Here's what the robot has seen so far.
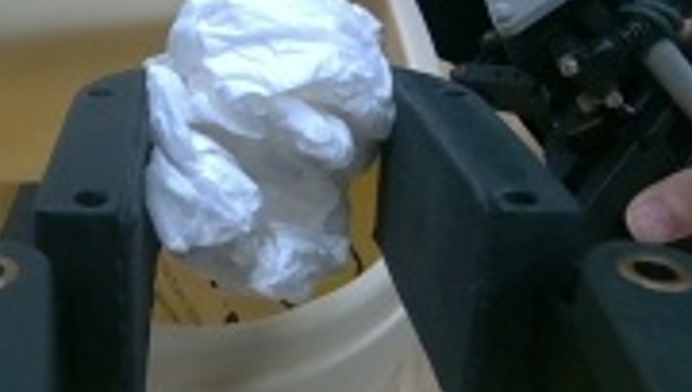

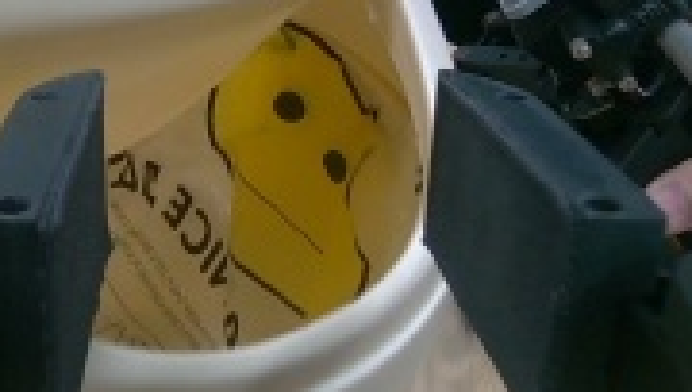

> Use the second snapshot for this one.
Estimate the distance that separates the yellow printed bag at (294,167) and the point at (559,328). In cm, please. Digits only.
14.3
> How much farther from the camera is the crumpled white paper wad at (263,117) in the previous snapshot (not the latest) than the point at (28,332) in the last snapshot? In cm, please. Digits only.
2.2
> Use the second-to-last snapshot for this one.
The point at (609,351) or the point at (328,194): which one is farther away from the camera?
point at (328,194)
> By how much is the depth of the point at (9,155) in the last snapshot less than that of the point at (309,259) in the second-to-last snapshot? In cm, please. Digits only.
2.3
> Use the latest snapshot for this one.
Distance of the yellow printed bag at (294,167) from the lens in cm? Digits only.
21.9
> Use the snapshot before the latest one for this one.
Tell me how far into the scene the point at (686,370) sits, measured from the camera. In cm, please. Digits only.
6.5
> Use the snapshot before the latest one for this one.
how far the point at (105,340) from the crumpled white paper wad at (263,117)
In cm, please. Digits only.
3.1
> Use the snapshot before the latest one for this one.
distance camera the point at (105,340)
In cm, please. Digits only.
7.5
